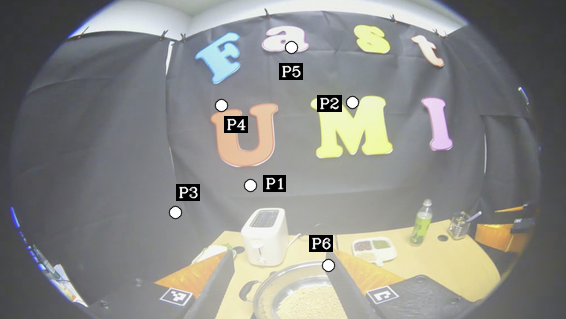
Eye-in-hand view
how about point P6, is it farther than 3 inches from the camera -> Yep
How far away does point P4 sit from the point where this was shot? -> 30.9 inches
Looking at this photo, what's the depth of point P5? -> 28.6 inches
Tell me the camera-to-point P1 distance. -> 30.7 inches
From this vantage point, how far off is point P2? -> 28.0 inches
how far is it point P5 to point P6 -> 37.2 inches
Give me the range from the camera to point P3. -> 30.0 inches
